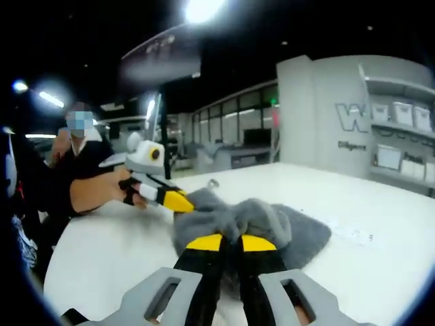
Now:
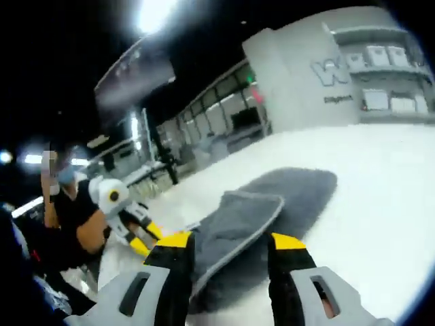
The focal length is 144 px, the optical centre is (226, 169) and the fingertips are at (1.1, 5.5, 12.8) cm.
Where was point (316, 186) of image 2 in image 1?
[312, 231]
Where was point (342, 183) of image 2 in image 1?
[336, 236]
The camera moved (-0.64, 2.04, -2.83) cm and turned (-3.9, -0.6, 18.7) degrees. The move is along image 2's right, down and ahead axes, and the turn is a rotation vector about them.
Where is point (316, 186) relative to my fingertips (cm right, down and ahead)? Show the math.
Same point in image 1: (312, 231)
Lens distortion: too large to triangulate
Estimated depth ≈ 22.8 cm
Right of the camera ≈ 16.7 cm
Down from the camera ≈ 3.1 cm
Offset = (right, down, depth) − fingertips = (16.7, 3.1, 22.8) − (1.1, 5.5, 12.8) = (15.6, -2.4, 10.0) cm
Would closing now pinch that exact spot? no
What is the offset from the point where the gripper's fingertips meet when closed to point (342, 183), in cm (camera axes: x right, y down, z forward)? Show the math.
Same point in image 1: (336, 236)
Lens distortion: too large to triangulate
Estimated depth ≈ 22.0 cm
Right of the camera ≈ 23.3 cm
Down from the camera ≈ 2.8 cm
Offset = (right, down, depth) − fingertips = (23.3, 2.8, 22.0) − (1.1, 5.5, 12.8) = (22.2, -2.7, 9.2) cm
Would closing now pinch that exact spot? no
